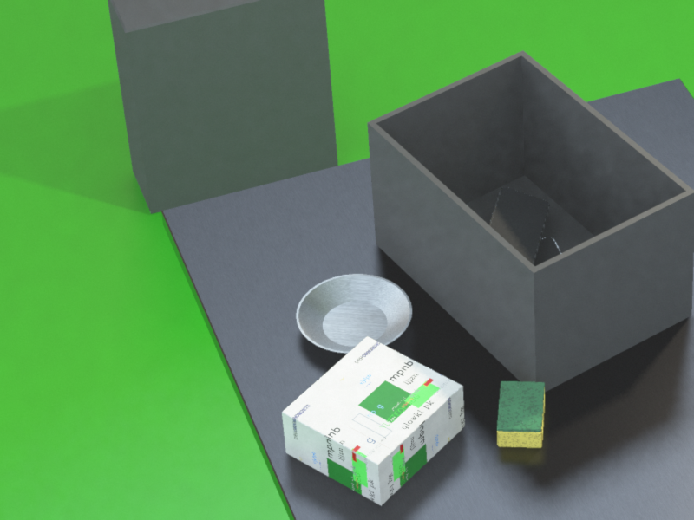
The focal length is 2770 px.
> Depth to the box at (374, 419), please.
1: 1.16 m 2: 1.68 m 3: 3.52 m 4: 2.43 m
3: 3.52 m
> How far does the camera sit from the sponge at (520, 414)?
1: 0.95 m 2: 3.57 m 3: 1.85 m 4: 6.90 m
2: 3.57 m
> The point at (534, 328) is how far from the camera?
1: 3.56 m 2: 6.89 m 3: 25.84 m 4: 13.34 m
1: 3.56 m
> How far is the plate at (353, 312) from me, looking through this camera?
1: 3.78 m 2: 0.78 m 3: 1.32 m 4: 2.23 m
1: 3.78 m
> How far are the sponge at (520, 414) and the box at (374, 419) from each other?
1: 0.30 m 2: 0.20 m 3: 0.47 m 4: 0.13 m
2: 0.20 m
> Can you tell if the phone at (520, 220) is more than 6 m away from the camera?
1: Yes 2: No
2: No
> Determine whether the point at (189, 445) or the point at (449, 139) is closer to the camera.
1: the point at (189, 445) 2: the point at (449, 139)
2: the point at (449, 139)
